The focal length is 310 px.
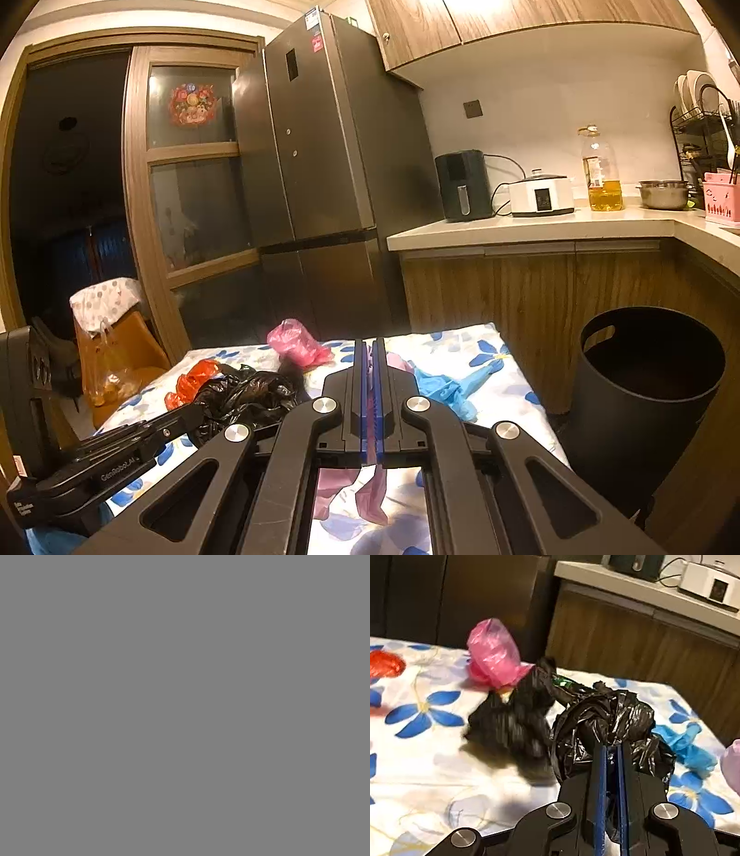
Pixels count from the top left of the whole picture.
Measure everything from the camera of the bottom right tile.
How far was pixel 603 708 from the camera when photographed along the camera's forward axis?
14.1cm

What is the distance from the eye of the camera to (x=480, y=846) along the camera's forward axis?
0.238 ft

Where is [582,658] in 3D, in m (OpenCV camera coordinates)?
(0.090, -0.159, 1.019)

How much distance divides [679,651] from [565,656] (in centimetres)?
38.1

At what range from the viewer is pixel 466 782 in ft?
0.874

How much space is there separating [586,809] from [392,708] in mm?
316

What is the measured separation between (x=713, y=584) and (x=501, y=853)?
115.0cm

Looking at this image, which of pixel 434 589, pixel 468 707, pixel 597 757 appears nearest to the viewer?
pixel 597 757

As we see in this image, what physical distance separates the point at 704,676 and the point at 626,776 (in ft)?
2.987

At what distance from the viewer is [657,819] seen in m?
0.076

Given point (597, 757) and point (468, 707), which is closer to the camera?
point (597, 757)

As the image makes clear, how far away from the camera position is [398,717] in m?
0.317

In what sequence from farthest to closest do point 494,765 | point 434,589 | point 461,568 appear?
point 434,589 → point 461,568 → point 494,765

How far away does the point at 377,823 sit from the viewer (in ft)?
0.645

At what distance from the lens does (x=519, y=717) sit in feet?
0.947

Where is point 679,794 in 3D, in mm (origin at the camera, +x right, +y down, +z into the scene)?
(131, 100, 303)

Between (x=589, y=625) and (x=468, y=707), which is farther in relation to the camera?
(x=589, y=625)

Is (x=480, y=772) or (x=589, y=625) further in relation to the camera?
(x=589, y=625)

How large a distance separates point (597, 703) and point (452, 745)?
0.208 m

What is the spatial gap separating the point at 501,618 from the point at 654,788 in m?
0.908

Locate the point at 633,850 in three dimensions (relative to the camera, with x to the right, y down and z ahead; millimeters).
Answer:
(19, 38, 71)

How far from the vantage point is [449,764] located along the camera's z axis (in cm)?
27.8

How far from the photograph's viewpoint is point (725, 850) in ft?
0.218
